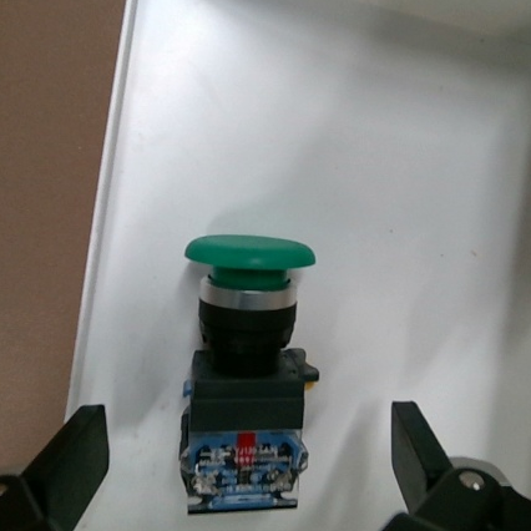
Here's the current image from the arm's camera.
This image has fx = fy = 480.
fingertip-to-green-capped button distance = 60 mm
